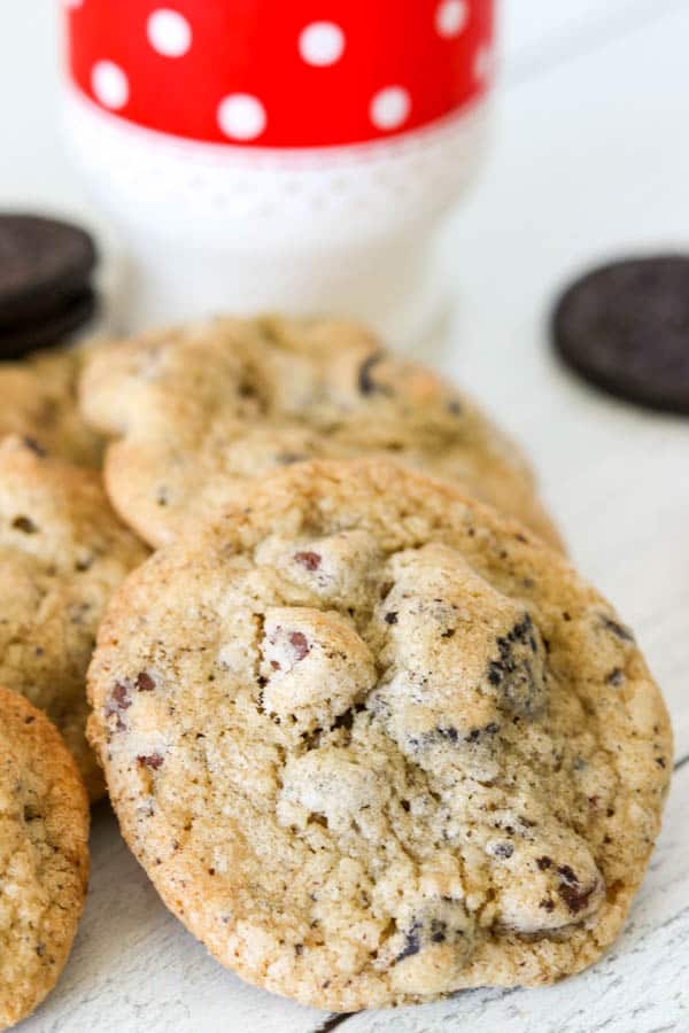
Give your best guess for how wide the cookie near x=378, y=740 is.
72mm, roughly.
